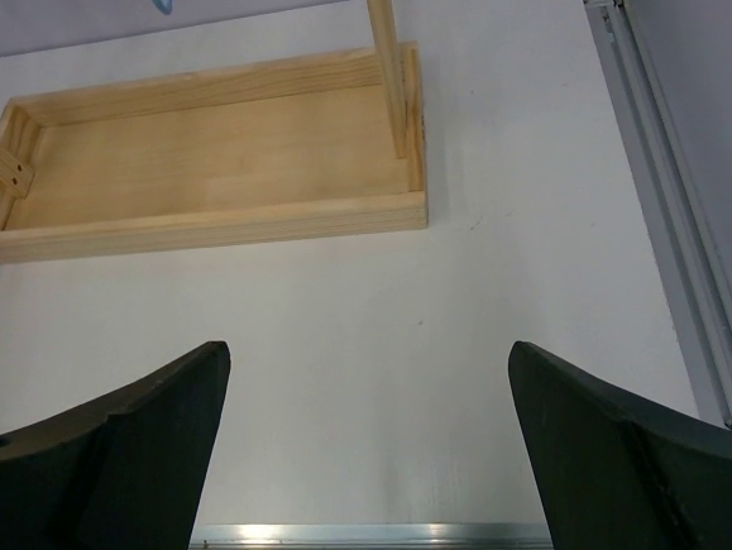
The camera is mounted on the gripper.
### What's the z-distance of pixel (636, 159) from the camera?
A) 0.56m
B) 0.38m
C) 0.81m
A) 0.56m

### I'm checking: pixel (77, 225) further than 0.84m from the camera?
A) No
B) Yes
A) No

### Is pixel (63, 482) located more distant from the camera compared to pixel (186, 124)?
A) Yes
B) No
B) No

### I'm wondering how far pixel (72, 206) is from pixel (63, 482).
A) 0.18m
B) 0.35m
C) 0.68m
C) 0.68m

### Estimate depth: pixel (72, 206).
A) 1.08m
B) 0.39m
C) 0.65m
C) 0.65m

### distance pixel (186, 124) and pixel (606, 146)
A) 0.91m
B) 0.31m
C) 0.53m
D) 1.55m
C) 0.53m

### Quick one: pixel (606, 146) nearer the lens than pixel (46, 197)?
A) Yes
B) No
A) Yes

